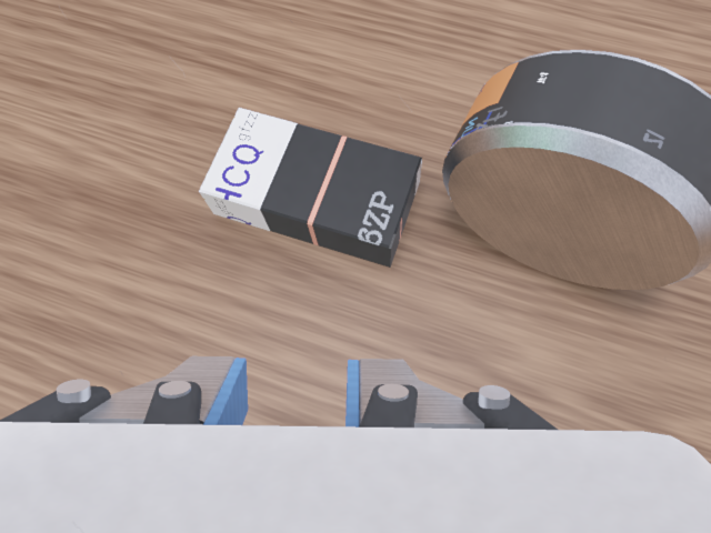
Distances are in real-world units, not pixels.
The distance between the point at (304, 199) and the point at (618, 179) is 108 millimeters.
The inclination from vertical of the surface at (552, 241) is 0 degrees.
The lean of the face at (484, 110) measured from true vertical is 33 degrees.
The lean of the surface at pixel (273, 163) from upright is 90 degrees.
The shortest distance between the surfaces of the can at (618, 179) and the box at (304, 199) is 14 millimeters.
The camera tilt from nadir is 20 degrees.
